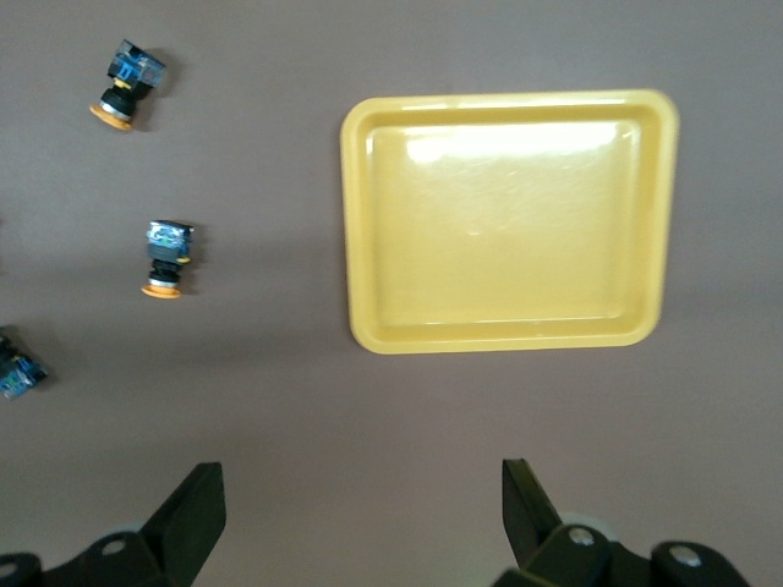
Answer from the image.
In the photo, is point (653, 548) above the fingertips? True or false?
False.
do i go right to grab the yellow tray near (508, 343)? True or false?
True.
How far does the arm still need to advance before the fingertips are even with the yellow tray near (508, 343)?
13.7 in or so.
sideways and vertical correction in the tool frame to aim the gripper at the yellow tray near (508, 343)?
The gripper should go 5.4 in to the right and 1.3 in down.
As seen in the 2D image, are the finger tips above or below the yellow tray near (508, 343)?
The finger tips appear below the yellow tray near (508, 343) in the 2D image.
